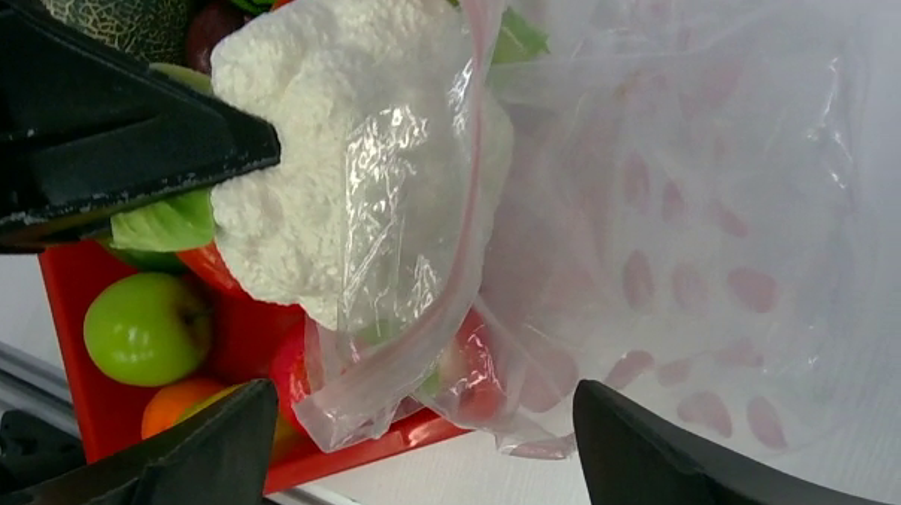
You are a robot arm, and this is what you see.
Q1. What lateral correction lines the TCP up with the striped green melon seen at column 130, row 0? No need to be exact. Tell me briefly.
A1. 18 cm left, roughly.

Q2. Would moving the gripper 10 cm in its pointing direction leave it still before the striped green melon seen at column 130, row 0?
A2. Yes

